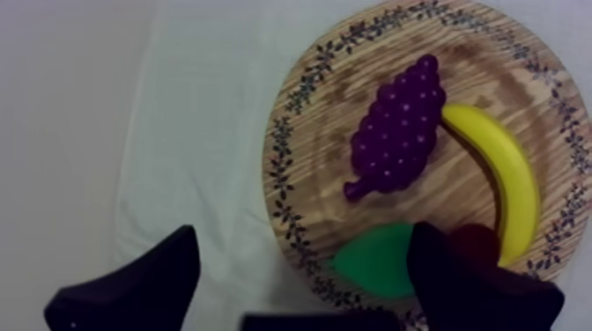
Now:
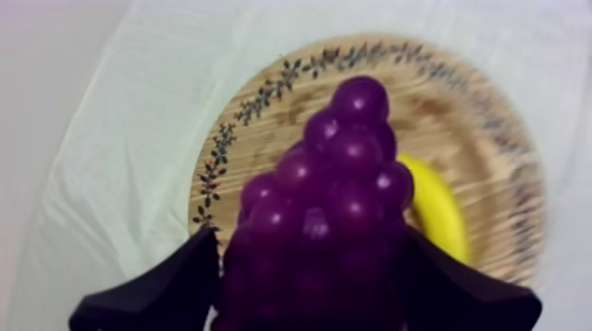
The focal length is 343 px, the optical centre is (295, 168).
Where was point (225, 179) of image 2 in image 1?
[294, 168]
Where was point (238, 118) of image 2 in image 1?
[289, 109]
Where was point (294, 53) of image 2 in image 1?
[323, 37]
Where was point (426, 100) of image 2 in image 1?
[456, 47]
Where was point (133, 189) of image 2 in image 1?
[205, 204]
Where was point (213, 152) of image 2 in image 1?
[275, 147]
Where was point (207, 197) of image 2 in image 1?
[281, 190]
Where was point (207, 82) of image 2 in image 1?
[248, 85]
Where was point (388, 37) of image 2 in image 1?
[405, 1]
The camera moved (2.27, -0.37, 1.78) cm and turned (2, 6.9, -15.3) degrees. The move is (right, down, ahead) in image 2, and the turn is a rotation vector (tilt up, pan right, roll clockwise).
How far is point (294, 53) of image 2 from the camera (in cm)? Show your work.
In image 1: (323, 37)
Lens distortion: too large to triangulate
Depth by eye ≈ 31.7 cm
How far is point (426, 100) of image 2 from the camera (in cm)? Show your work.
In image 1: (456, 47)
Lens distortion: too large to triangulate
Depth by eye ≈ 28.5 cm
